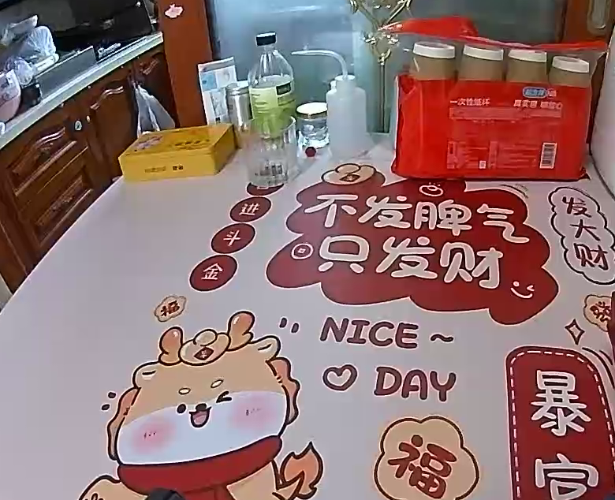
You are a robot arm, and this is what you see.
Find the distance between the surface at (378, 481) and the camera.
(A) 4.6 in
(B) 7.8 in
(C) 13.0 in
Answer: (C)
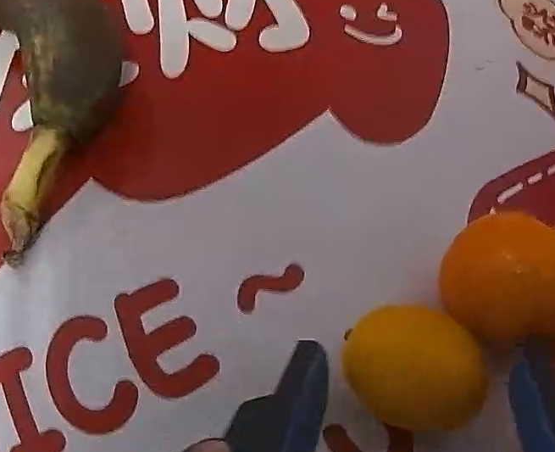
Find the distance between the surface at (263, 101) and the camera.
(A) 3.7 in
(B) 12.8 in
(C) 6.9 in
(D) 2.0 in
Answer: (C)
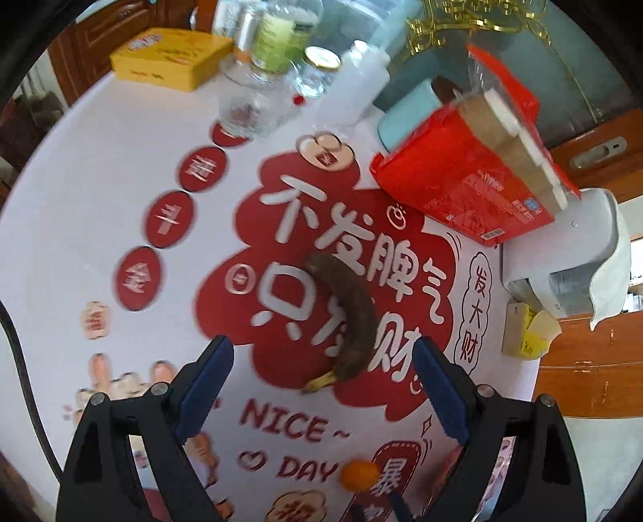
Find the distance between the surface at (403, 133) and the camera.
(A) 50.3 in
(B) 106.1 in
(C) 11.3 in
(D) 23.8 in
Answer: (C)
